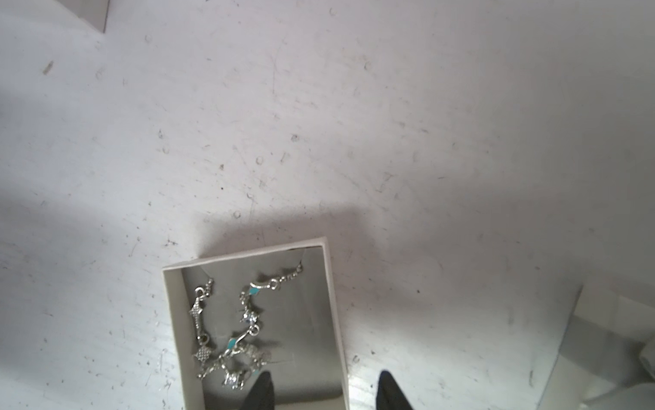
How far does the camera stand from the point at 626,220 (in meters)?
0.146

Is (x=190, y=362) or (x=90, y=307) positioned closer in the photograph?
(x=190, y=362)

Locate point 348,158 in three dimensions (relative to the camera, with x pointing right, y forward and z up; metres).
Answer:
(0.011, 0.149, 0.022)

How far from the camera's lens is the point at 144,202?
0.150 meters

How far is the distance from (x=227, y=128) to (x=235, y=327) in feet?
0.304

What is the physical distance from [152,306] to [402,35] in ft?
0.601

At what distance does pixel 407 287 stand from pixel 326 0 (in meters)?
0.142

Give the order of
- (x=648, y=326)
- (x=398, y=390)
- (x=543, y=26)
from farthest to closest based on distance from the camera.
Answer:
(x=543, y=26)
(x=648, y=326)
(x=398, y=390)

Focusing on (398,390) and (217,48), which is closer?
(398,390)

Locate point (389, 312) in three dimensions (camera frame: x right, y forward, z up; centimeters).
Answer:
(3.2, 14.9, -5.2)

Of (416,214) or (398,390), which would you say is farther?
(416,214)

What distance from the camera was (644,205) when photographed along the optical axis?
0.146 metres

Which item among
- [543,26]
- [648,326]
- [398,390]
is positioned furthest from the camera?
[543,26]

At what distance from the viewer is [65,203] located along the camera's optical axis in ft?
0.497

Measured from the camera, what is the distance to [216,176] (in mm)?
150

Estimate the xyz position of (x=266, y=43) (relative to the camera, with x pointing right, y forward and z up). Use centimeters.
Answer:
(-3.1, 15.1, 7.6)

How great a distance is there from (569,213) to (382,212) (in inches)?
3.67

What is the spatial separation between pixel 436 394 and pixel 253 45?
0.633ft

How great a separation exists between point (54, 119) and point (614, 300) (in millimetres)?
286

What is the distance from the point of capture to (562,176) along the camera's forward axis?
147 mm

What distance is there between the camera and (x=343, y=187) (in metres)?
0.149

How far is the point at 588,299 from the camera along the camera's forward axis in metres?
0.141

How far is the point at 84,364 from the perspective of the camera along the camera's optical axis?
0.150m
